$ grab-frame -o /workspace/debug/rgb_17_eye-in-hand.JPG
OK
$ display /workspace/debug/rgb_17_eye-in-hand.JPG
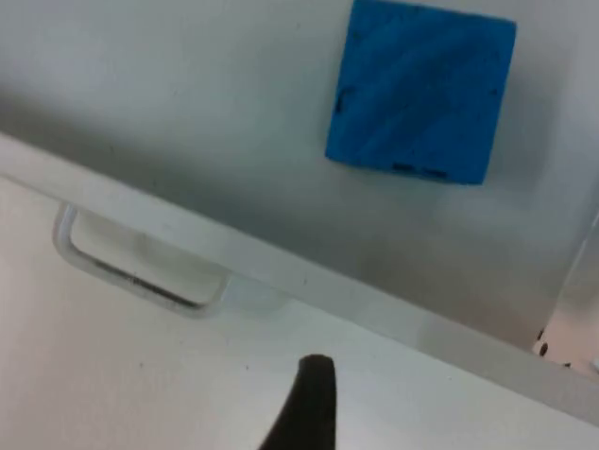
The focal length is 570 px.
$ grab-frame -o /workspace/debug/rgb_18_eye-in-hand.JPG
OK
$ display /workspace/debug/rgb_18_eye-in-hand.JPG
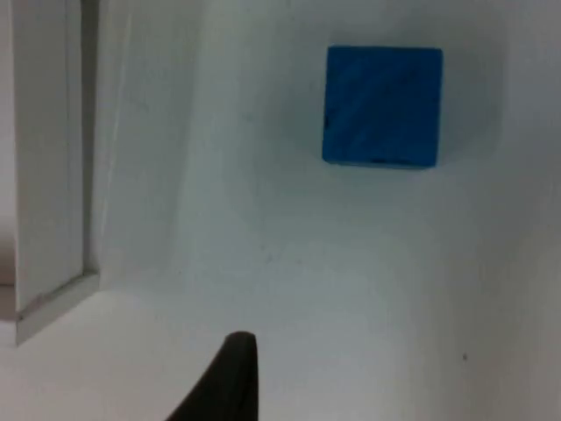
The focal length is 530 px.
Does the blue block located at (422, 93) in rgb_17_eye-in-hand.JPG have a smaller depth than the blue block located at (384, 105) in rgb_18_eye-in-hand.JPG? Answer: Yes
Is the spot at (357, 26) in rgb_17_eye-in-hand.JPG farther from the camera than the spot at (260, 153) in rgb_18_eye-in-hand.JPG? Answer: No
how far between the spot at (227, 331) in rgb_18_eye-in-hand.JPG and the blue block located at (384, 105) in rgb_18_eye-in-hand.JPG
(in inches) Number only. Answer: 6.0
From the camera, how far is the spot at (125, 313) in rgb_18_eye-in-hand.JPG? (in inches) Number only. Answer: 12.3
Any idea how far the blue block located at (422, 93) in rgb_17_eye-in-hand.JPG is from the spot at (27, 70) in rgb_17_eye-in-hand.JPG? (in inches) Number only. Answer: 6.5
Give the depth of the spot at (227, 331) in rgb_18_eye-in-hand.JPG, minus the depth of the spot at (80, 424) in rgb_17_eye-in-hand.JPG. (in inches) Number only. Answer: 2.5
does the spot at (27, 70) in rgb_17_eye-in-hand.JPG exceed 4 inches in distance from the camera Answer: Yes
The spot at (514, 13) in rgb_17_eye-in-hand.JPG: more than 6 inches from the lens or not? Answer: Yes
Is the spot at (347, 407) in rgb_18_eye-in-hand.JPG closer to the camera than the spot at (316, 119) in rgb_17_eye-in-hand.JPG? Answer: No
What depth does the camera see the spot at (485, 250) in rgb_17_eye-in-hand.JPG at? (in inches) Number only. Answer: 9.3
